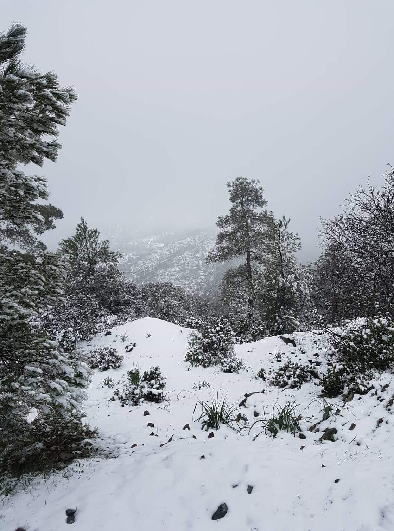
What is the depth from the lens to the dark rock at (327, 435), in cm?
320.5
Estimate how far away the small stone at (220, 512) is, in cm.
211.1
